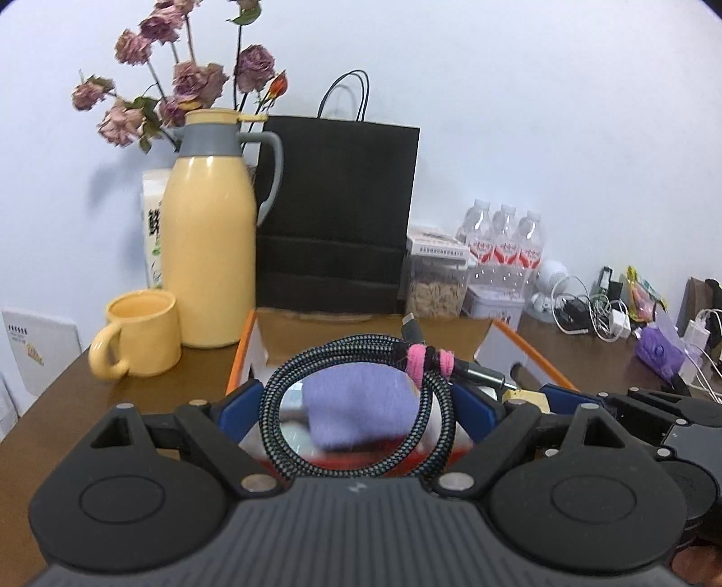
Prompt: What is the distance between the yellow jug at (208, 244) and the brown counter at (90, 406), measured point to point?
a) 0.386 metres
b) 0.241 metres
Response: b)

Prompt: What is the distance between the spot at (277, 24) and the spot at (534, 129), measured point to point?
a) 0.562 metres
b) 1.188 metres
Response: a)

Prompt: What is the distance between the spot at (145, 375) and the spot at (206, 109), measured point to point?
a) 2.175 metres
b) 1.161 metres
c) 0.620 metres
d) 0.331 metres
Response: d)

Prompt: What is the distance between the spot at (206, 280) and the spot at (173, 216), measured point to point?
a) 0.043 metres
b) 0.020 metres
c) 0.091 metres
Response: c)

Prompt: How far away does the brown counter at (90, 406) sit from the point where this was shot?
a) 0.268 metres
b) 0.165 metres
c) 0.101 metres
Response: a)

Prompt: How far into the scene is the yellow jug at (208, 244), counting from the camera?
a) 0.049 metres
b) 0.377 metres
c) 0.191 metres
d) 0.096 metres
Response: b)

